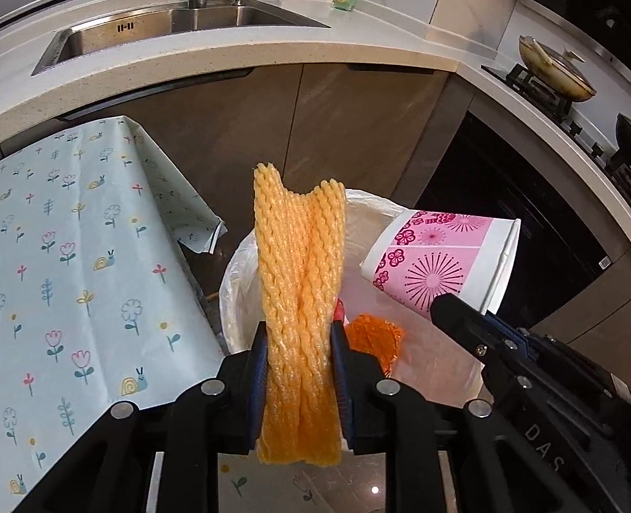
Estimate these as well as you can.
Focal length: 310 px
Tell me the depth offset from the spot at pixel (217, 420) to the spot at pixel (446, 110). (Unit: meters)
Depth difference is 0.699 m.

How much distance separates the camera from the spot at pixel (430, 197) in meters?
Roughly 0.975 m.

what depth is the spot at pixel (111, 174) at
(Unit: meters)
About 0.243 m from the camera.

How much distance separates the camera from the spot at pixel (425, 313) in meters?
Approximately 0.158 m.

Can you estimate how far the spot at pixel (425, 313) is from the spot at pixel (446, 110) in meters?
0.833 m or so.

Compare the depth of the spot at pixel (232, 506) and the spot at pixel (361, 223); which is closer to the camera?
The spot at pixel (232, 506).

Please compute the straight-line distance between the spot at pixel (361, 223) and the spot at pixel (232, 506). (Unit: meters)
It's about 0.296 m.

